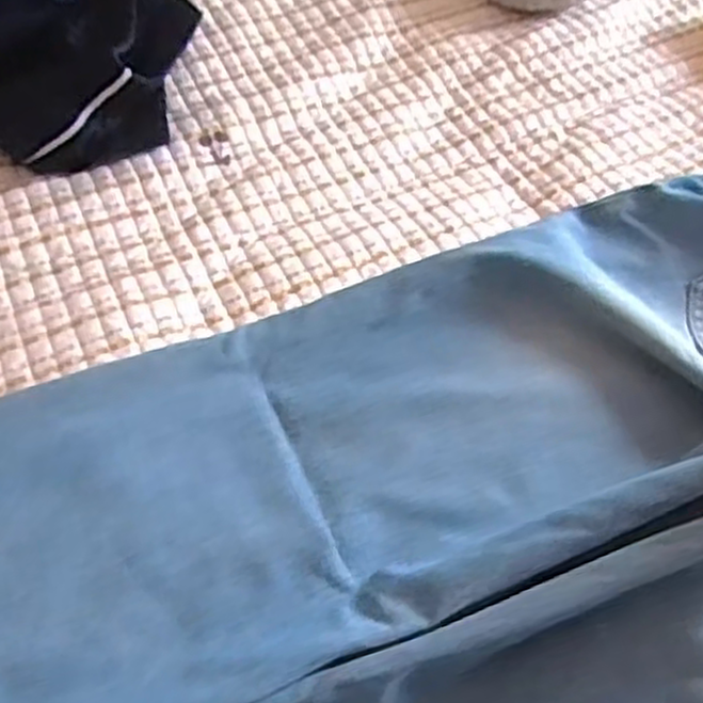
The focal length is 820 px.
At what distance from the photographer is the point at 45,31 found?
23.24 inches

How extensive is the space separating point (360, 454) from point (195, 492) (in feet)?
0.296

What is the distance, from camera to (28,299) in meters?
0.521

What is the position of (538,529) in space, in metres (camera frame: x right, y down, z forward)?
(0.097, 0.092, 0.413)

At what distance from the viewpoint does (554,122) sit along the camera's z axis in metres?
0.636

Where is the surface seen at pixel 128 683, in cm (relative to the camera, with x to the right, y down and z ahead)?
(-10.5, 15.8, 39.1)

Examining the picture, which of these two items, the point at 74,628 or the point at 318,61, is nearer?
the point at 74,628

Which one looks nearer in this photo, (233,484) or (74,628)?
(74,628)

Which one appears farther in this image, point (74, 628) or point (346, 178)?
point (346, 178)

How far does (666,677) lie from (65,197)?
0.477m

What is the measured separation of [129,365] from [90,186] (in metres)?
0.180

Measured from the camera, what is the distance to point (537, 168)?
605mm

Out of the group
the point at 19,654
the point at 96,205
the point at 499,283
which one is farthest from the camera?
the point at 96,205

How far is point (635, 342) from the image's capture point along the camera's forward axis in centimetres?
48.0

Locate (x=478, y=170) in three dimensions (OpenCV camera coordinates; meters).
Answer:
(0.096, -0.135, 0.610)

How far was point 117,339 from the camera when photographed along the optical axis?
1.605 feet

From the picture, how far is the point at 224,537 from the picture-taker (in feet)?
1.404

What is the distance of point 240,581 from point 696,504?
0.240 metres

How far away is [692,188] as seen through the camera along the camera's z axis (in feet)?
1.780

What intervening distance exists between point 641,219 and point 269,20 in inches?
14.59

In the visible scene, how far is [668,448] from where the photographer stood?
0.465 m

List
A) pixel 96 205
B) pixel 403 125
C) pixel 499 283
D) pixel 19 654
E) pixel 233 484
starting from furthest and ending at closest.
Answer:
1. pixel 403 125
2. pixel 96 205
3. pixel 499 283
4. pixel 233 484
5. pixel 19 654

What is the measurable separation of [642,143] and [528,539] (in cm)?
35.4
